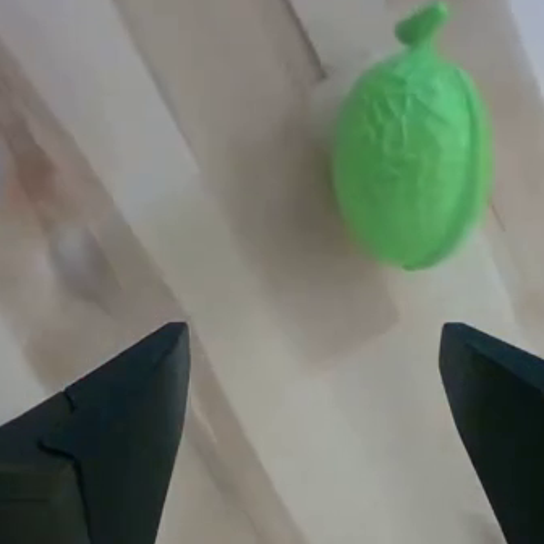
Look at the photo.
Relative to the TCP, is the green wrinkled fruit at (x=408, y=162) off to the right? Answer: yes
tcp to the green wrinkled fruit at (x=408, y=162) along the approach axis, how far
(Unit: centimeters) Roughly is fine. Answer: 6 cm
